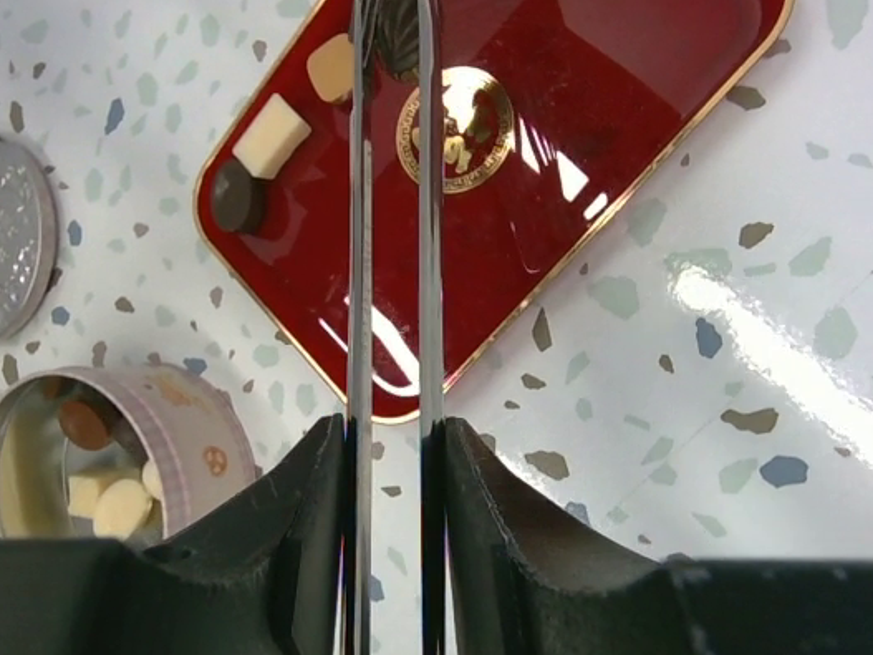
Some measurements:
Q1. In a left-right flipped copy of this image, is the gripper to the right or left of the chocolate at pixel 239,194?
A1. left

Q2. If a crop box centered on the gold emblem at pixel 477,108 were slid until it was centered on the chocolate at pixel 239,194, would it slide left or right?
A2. left

